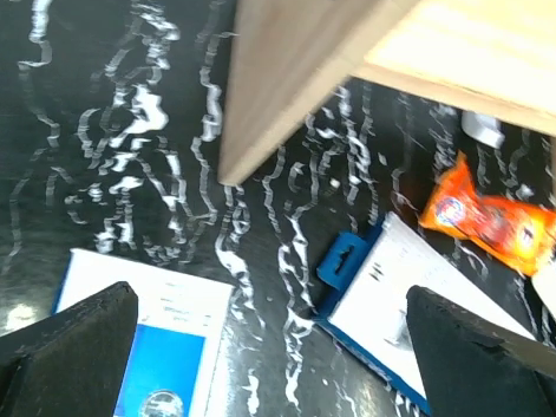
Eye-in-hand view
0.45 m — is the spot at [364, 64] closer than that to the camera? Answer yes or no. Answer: yes
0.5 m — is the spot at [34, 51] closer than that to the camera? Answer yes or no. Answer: yes
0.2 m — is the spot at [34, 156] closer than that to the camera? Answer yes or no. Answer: no
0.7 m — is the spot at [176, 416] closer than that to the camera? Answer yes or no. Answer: yes
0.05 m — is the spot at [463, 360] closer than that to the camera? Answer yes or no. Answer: no
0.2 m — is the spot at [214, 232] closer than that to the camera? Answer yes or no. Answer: no
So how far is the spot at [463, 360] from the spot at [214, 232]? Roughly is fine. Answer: around 0.29 m
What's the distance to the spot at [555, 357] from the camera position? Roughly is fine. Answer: around 0.08 m
